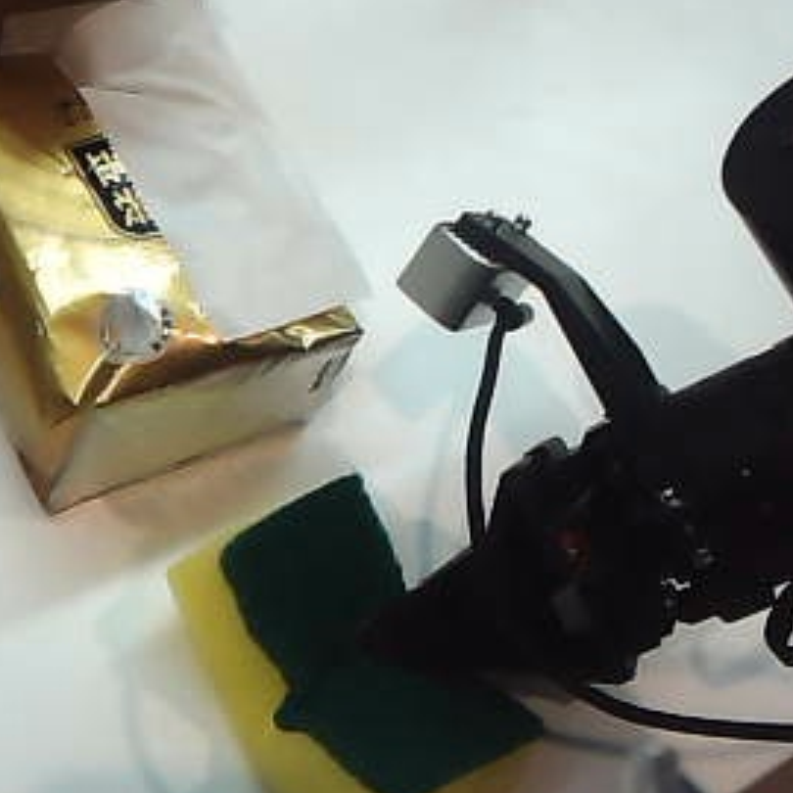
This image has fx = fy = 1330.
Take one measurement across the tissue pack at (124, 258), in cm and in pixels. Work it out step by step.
Physical size: about 13.9 cm
Edges: (28, 57), (215, 449)
Apparent size = sqrt((215 - 28)^2 + (449 - 57)^2) = 434 px
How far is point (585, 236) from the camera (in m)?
0.549
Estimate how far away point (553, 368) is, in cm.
49.9
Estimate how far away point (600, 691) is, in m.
0.411
